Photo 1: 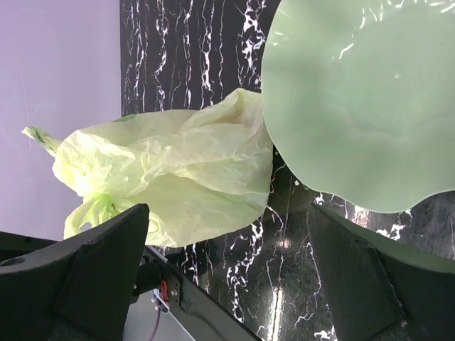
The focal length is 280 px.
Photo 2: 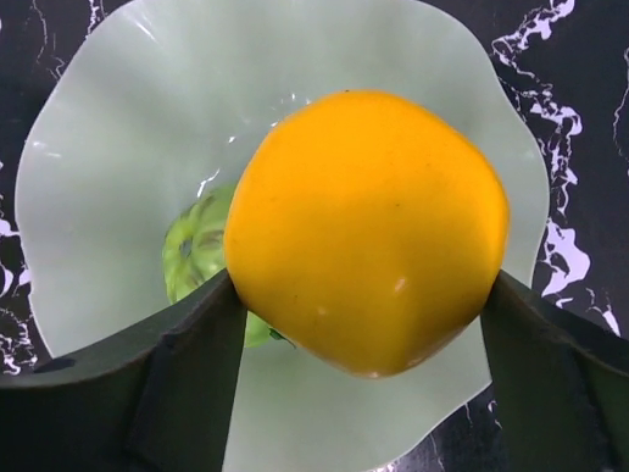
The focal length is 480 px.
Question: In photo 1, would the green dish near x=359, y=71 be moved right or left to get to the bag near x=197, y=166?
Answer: left

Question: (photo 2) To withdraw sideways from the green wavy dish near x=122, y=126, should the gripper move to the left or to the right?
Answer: right

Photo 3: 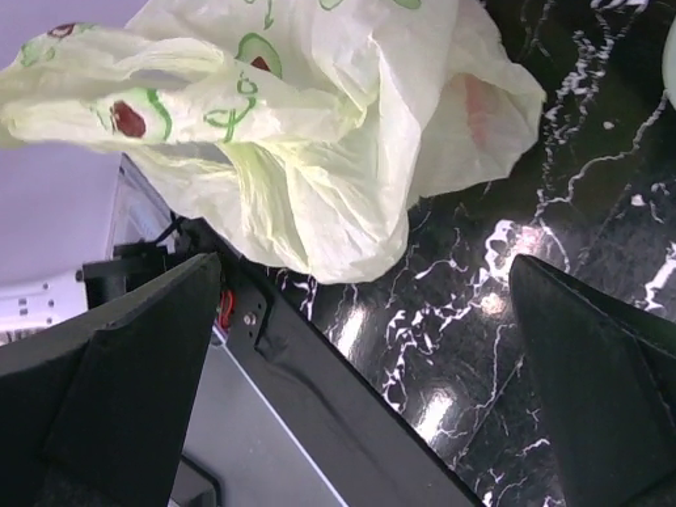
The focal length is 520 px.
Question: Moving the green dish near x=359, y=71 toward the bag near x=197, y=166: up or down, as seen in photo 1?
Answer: down

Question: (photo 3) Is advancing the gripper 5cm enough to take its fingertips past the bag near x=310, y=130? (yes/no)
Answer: no

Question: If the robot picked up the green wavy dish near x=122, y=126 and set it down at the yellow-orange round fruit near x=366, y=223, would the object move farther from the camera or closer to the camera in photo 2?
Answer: closer

